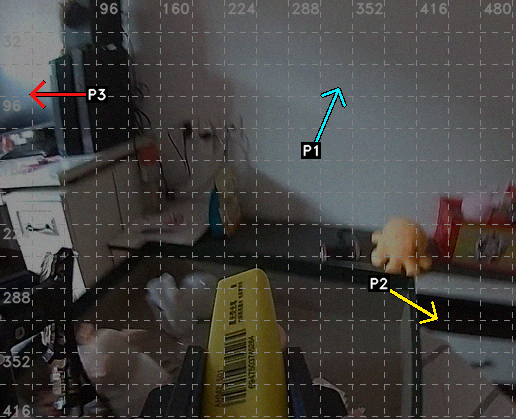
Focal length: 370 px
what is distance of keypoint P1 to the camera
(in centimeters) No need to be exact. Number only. 117
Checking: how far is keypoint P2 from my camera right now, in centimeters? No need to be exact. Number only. 94
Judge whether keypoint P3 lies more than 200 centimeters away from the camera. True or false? false
